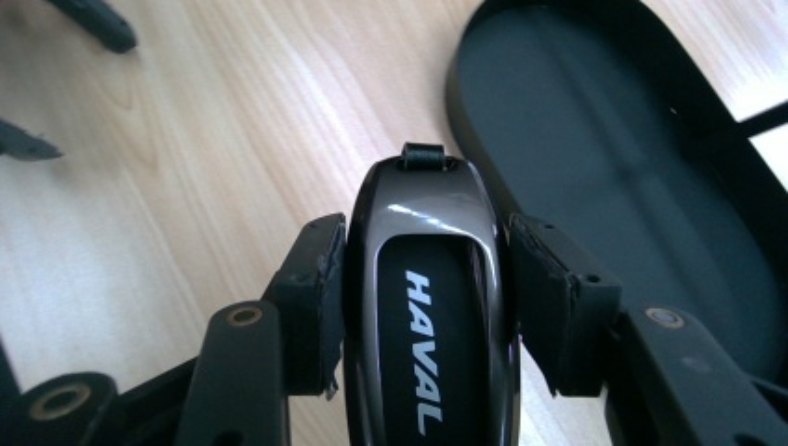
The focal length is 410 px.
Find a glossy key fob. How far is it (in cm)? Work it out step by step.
Pixel: (430, 341)
Opposite edges: (346, 294), (502, 294)
Size in pixels = 502 − 346 = 156 px
Real size ≈ 3.4 cm
Depth = focal length × real size ÷ size in pixels = 410 × 3.4 ÷ 156 = 8.9 cm
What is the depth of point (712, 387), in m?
0.05
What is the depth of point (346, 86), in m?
0.25
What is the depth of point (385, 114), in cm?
25.1
